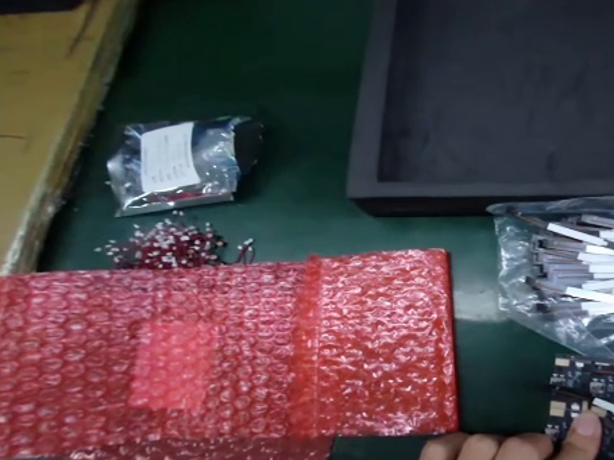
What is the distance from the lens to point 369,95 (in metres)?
0.283

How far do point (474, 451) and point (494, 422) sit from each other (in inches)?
1.75

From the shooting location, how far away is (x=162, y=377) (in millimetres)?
321

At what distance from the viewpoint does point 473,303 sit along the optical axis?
0.240 meters

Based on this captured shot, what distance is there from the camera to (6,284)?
0.350m

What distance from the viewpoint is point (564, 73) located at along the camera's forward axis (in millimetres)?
253

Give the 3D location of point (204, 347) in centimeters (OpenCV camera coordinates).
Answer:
(-5.9, 10.0, 31.0)

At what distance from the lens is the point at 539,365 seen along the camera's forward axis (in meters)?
0.206

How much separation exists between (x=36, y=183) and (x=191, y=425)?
0.265 metres

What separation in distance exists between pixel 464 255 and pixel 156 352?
0.215 meters

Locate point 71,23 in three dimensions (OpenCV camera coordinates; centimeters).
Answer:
(-17.6, -22.7, 47.6)

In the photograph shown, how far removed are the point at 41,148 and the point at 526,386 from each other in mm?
424

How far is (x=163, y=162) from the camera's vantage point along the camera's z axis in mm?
369

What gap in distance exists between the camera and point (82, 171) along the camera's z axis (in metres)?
0.438

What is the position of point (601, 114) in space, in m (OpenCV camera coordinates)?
(0.179, -0.101, 0.228)

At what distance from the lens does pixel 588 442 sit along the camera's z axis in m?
0.172
